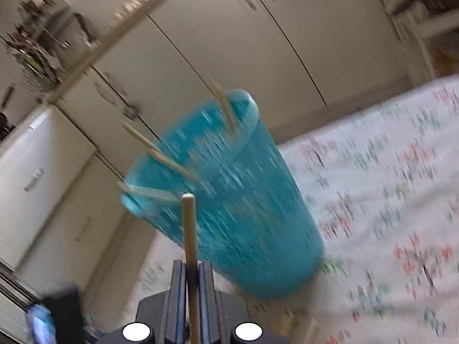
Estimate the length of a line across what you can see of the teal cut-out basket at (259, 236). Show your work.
True size ~ 19.5 cm
Edges: (175, 126), (316, 270)
Size in pixels = sqrt((316 - 175)**2 + (270 - 126)**2) = 202 px
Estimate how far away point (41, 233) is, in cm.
124.9
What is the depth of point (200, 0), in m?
0.938
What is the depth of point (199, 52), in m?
1.088
